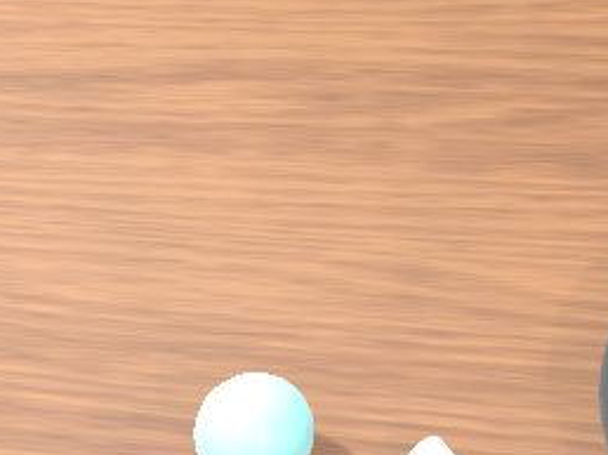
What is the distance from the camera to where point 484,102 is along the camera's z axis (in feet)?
1.600

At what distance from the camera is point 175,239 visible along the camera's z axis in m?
0.483

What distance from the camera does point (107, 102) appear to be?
54.8 cm

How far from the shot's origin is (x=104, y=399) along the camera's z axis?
441 mm

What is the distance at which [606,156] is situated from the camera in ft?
1.481
